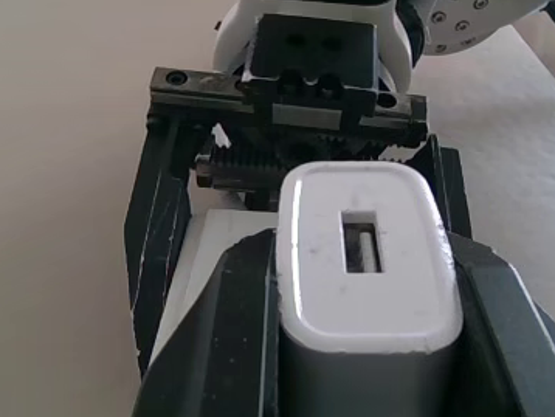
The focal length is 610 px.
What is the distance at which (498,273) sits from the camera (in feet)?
0.255

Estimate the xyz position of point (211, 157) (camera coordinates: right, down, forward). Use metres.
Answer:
(-0.021, -0.016, 0.192)

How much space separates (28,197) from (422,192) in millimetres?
186

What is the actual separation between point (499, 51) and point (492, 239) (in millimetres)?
159

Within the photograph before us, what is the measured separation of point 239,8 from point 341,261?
11.9cm

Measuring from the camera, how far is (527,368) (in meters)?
0.062

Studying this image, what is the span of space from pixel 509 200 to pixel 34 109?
0.699 feet

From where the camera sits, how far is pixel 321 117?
6.72 inches

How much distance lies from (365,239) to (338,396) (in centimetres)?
2.2

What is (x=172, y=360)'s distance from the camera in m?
0.067

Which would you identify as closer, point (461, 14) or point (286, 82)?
point (286, 82)

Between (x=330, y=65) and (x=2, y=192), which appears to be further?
(x=2, y=192)

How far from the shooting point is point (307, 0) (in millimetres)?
164

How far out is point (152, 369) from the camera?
0.216 feet

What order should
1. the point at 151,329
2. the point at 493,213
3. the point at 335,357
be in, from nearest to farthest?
the point at 335,357 → the point at 151,329 → the point at 493,213

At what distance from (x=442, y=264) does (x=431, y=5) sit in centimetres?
18.8

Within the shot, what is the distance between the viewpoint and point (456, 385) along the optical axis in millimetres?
73

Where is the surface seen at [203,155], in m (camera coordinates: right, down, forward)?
(-0.023, -0.016, 0.190)

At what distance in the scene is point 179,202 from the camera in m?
0.161

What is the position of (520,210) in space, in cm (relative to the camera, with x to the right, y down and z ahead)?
(9.2, 0.1, 22.9)

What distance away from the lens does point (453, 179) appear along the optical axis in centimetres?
16.8

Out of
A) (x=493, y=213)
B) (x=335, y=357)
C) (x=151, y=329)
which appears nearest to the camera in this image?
(x=335, y=357)

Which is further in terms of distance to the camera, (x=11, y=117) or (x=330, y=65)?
(x=11, y=117)
